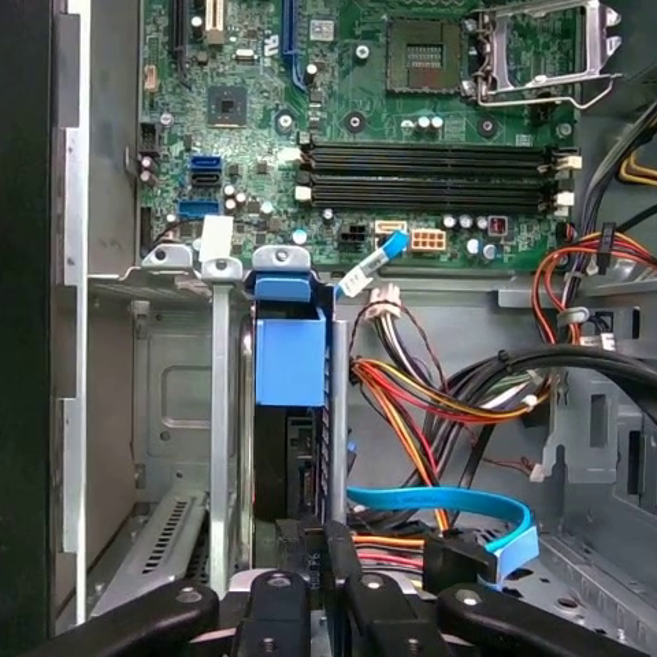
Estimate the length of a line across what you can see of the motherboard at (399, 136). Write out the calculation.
True span ≈ 24.4 cm
Endpoints: (138, 136), (572, 136)
Span in the image = 572 - 138 = 434 px
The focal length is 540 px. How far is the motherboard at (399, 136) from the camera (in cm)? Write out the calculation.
Distance = focal length · true span / span in the image = 540 · 24.4 / 434 = 30.4 cm
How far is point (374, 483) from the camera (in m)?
0.317
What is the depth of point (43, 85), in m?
0.145
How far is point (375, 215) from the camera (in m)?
0.301
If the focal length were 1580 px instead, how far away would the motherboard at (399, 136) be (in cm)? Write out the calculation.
Distance = focal length · true span / span in the image = 1580 · 24.4 / 434 = 88.8 cm
